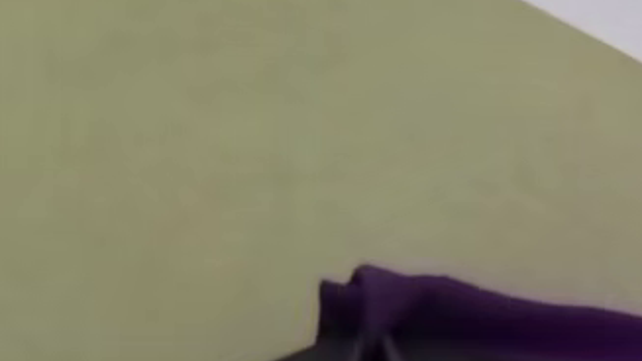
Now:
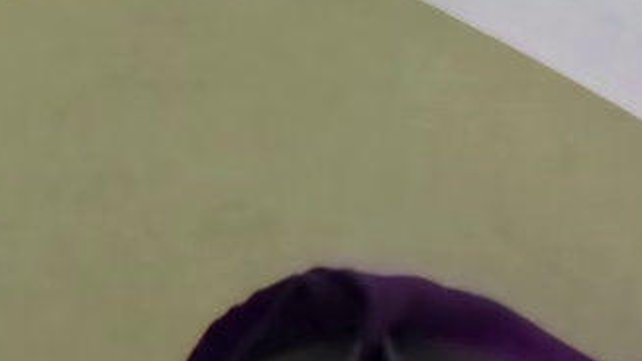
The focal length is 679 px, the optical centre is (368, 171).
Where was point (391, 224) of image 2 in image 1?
[407, 185]
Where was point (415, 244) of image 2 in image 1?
[432, 204]
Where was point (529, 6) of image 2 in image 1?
out of view
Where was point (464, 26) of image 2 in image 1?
out of view
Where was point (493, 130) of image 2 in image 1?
[507, 86]
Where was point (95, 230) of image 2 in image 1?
[100, 202]
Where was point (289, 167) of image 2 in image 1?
[299, 130]
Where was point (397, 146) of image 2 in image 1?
[409, 104]
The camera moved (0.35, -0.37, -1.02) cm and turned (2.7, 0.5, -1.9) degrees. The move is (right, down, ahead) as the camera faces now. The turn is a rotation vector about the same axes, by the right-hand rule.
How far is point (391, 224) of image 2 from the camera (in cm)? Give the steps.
Same point in image 1: (407, 185)
Lens distortion: small
Without the rotation = (407, 185) rotated by (-2.7, -0.5, 1.9) degrees = (400, 218)
Parallax in x = 400 − 391 = 9 px, too small to triangulate
Depth by eye ≈ 29.9 cm
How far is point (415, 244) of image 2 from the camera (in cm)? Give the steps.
Same point in image 1: (432, 204)
Lens distortion: small
Without the rotation = (432, 204) rotated by (-2.7, -0.5, 1.9) degrees = (425, 238)
Parallax in x = 425 − 415 = 10 px
Pixels from centre = 425 − 368 = 57 px
Depth = (focal length × move right − pixels from centre × move ahead) / parallax = (679 × 0.35 − 57 × (-1.02)) / 10 = (237.65 − (-58.14)) / 10 = 295.79 / 10 = 29.6 cm
